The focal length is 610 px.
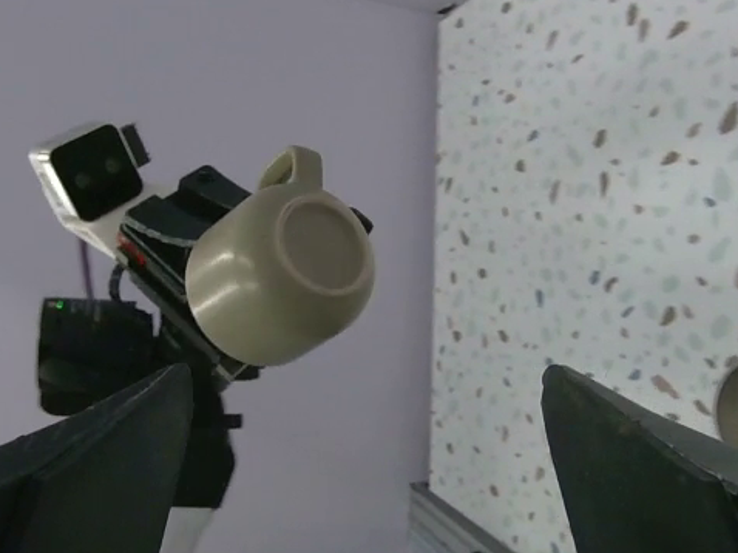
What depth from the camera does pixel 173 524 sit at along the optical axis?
409mm

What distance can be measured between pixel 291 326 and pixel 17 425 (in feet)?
2.275

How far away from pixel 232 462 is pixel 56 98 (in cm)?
57.7

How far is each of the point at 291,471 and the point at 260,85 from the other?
21.69 inches

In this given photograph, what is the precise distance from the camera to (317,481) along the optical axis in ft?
2.939

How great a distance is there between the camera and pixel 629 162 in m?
0.558

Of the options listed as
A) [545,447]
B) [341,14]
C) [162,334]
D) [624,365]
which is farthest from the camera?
[341,14]

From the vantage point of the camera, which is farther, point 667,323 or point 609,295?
point 609,295

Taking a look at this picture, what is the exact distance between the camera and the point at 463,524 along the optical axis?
0.806 m

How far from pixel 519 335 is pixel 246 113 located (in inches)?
18.54

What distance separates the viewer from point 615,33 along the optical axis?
57.8 centimetres

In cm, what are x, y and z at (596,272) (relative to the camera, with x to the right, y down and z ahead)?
(22.3, -0.4, 59.3)

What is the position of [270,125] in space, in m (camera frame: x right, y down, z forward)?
(-0.136, -0.209, 0.853)

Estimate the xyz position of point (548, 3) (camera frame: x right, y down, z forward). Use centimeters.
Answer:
(19.7, -29.9, 67.2)

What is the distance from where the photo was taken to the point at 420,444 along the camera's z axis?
955mm

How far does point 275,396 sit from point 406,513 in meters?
0.295

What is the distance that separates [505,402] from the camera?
73.1cm

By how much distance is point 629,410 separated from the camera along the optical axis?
0.103 metres

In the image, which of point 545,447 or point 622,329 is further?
point 545,447

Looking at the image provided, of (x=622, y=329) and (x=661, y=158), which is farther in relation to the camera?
(x=622, y=329)

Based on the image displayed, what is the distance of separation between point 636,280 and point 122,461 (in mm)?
524

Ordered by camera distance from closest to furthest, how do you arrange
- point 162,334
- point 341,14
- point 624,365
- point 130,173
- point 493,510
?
point 130,173
point 162,334
point 624,365
point 493,510
point 341,14

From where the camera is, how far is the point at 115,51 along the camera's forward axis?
30.62 inches
